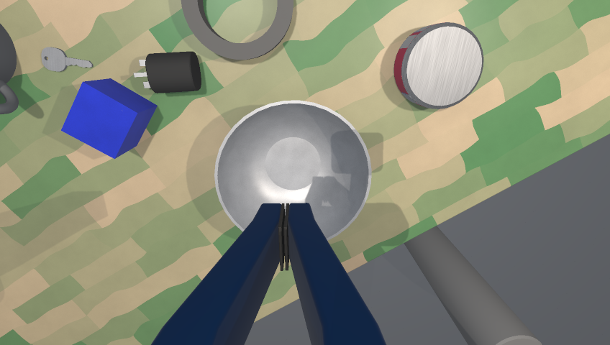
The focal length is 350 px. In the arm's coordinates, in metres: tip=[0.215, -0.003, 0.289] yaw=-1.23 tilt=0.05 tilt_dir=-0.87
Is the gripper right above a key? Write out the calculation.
Key: pixel (60, 60)
Going straight down, the gripper lands at: (286, 128)
Gap right in the image ~ -0.231 m
Gap up in the image ~ 0.076 m
Image right, in the arm's axes = (cos(yaw), sin(yaw)) = (cos(-1.23), sin(-1.23)) = (0.334, -0.942)
Image up, in the arm's axes = (-sin(yaw), cos(yaw)) = (0.942, 0.334)
Move = gap right * image right + gap up * image up = -0.231 * (0.334, -0.942) + 0.076 * (0.942, 0.334) = (-0.006, 0.243) m
Goal = tip + move = (0.215, -0.003) + (-0.006, 0.243) = (0.209, 0.240) m
Distance to move = sqrt((-0.006)**2 + 0.243**2) = 0.243 m
Lined up (within 0.02 m)? 0.243 >= 0.02, so no
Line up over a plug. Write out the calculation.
Plug: pixel (171, 72)
Going straight down, the gripper lands at: (286, 128)
Gap right in the image ~ -0.109 m
Gap up in the image ~ 0.063 m
Image right, in the arm's axes = (cos(yaw), sin(yaw)) = (cos(-1.23), sin(-1.23)) = (0.334, -0.942)
Image up, in the arm's axes = (-sin(yaw), cos(yaw)) = (0.942, 0.334)
Move = gap right * image right + gap up * image up = -0.109 * (0.334, -0.942) + 0.063 * (0.942, 0.334) = (0.023, 0.124) m
Goal = tip + move = (0.215, -0.003) + (0.023, 0.124) = (0.238, 0.121) m
Distance to move = sqrt(0.023**2 + 0.124**2) = 0.126 m
Lined up before moving (within 0.02 m)? 0.126 >= 0.02, so no
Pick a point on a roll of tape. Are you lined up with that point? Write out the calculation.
Roll of tape: pixel (232, 49)
Going straight down, the gripper lands at: (286, 128)
Gap right in the image ~ -0.051 m
Gap up in the image ~ 0.084 m
Image right, in the arm's axes = (cos(yaw), sin(yaw)) = (cos(-1.23), sin(-1.23)) = (0.334, -0.942)
Image up, in the arm's axes = (-sin(yaw), cos(yaw)) = (0.942, 0.334)
Move = gap right * image right + gap up * image up = -0.051 * (0.334, -0.942) + 0.084 * (0.942, 0.334) = (0.062, 0.076) m
Goal = tip + move = (0.215, -0.003) + (0.062, 0.076) = (0.277, 0.073) m
Distance to move = sqrt(0.062**2 + 0.076**2) = 0.098 m
Lined up (within 0.02 m)? 0.098 >= 0.02, so no
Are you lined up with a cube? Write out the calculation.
Cube: pixel (108, 116)
Going straight down, the gripper lands at: (286, 128)
Gap right in the image ~ -0.169 m
Gap up in the image ~ 0.024 m
Image right, in the arm's axes = (cos(yaw), sin(yaw)) = (cos(-1.23), sin(-1.23)) = (0.334, -0.942)
Image up, in the arm's axes = (-sin(yaw), cos(yaw)) = (0.942, 0.334)
Move = gap right * image right + gap up * image up = -0.169 * (0.334, -0.942) + 0.024 * (0.942, 0.334) = (-0.034, 0.167) m
Goal = tip + move = (0.215, -0.003) + (-0.034, 0.167) = (0.181, 0.164) m
Distance to move = sqrt((-0.034)**2 + 0.167**2) = 0.170 m
Lined up (within 0.02 m)? 0.170 >= 0.02, so no
